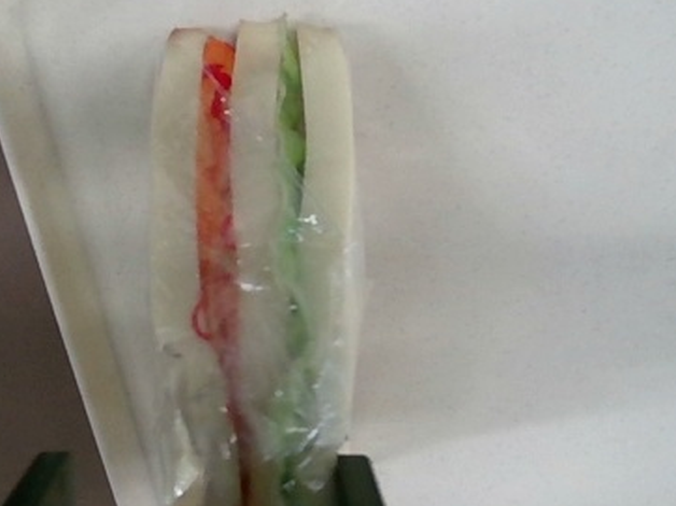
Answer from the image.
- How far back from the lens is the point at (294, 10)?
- Around 19.5 cm.
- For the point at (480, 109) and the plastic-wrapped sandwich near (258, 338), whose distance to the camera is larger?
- The more distant is the point at (480, 109).
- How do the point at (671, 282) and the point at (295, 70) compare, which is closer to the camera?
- The point at (295, 70), I think.
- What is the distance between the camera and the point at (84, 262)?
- I'd say 22.5 cm.
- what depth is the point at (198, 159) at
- The point at (198, 159) sits about 15.5 cm away.
